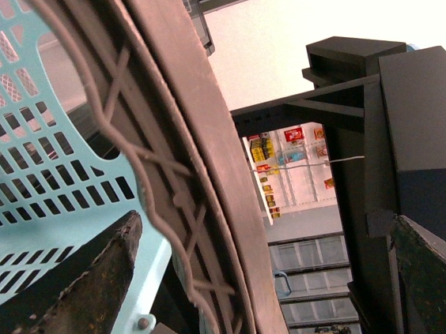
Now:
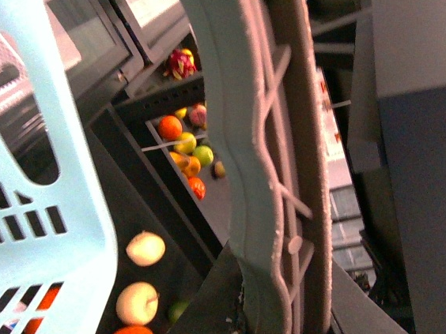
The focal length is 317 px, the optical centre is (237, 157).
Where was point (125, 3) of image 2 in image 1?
hidden
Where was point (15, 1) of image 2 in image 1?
hidden
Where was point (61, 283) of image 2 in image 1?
hidden
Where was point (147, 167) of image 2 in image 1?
hidden
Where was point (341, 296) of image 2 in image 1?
on the gripper
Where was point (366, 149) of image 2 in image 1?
[383, 217]
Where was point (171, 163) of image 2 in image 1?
hidden
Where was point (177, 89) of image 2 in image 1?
hidden
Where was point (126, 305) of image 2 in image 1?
out of view
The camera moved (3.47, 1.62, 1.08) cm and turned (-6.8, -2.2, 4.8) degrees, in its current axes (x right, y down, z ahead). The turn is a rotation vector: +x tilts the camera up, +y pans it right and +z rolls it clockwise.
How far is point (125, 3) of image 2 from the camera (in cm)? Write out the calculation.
Same point in image 1: hidden, so can't triangulate
Estimated depth ≈ 74.3 cm
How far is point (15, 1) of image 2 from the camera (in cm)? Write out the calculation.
Same point in image 1: hidden, so can't triangulate
Estimated depth ≈ 17.9 cm
